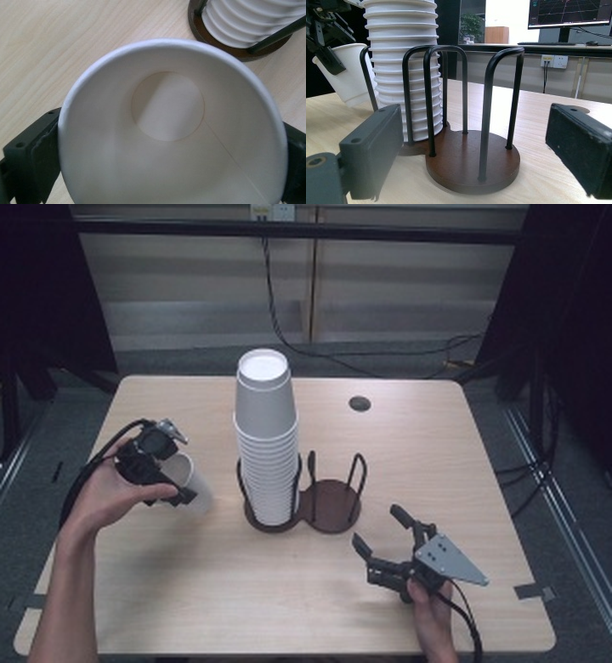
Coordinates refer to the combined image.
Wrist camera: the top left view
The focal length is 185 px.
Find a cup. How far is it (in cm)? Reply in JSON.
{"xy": [172, 127], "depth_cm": 14.1}
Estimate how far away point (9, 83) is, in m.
0.196
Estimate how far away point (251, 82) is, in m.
0.058
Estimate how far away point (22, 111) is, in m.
0.191
